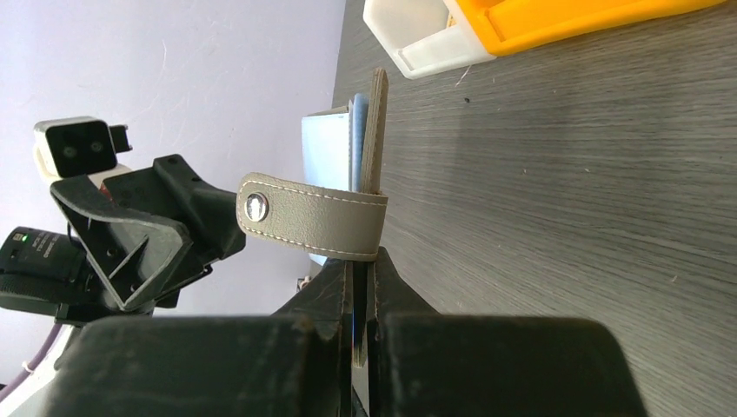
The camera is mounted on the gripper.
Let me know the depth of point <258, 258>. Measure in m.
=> 0.787 m.
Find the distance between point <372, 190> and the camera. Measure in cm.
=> 12.2 cm.
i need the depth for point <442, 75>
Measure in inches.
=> 13.4 in.
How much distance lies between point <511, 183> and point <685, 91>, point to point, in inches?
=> 4.2 in.
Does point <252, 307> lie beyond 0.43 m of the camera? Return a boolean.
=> True
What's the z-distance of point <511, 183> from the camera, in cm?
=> 24.9 cm.
